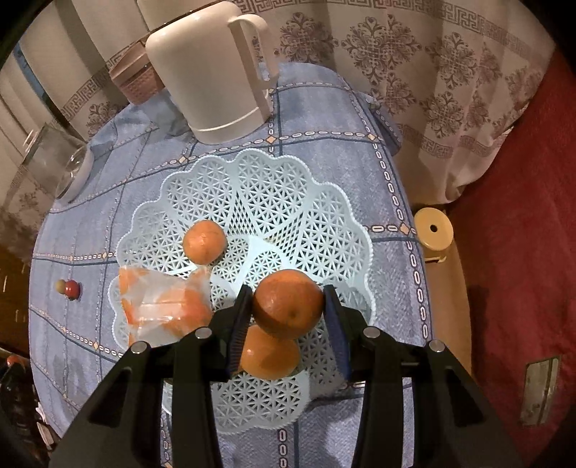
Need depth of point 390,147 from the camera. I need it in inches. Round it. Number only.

16

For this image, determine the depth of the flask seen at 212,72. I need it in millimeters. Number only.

183

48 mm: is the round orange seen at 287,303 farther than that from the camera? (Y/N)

Y

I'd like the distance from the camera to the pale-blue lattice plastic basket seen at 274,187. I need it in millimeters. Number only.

187

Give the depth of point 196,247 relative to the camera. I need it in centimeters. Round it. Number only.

18

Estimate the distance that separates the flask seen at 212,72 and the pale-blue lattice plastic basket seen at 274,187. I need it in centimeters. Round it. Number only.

15

